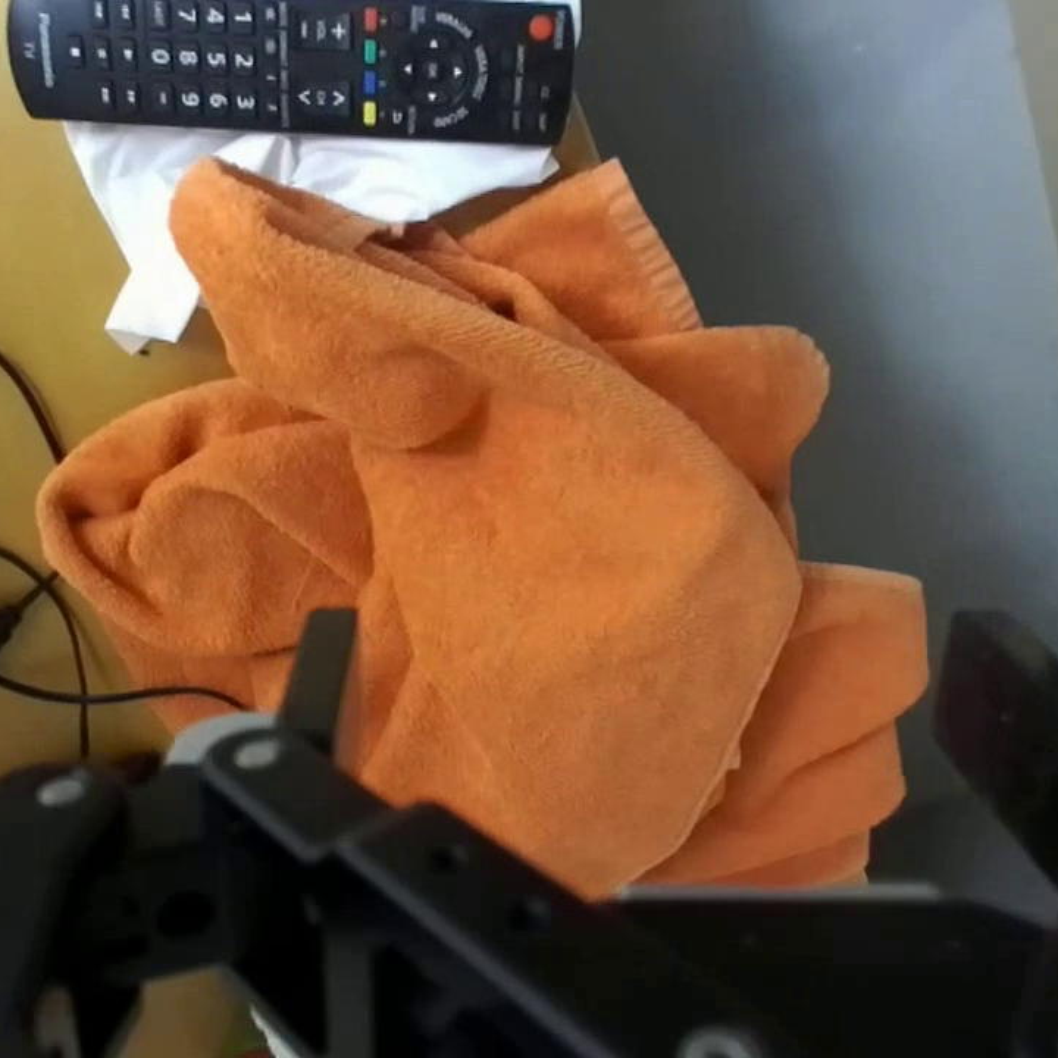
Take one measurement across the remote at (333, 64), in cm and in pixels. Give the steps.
Real size ~ 21.4 cm
Edges: (10, 50), (572, 75)
Size in the image = sqrt((572 - 10)**2 + (75 - 50)**2) = 563 px
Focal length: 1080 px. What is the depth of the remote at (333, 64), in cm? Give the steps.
Distance from the camera = focal length * real size / size in the image = 1080 * 21.4 / 563 = 41.1 cm
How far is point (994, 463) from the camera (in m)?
0.72
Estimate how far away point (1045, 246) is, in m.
0.66
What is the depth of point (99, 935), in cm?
10.2
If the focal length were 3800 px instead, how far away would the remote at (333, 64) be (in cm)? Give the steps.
Distance from the camera = focal length * real size / size in the image = 3800 * 21.4 / 563 = 144.4 cm
